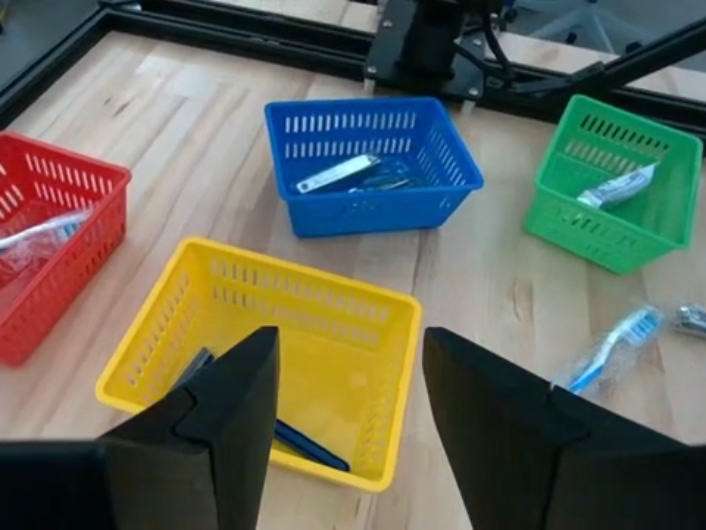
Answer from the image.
In terms of distance to the camera, between the point at column 465, row 255 and the point at column 633, row 61 the larger belongs to the point at column 633, row 61.
The camera sees the silvery packet @ column 337, row 172 at a depth of 16 in.
Looking at the point at column 505, row 230 and the point at column 65, row 430, the camera sits closer to the point at column 65, row 430.
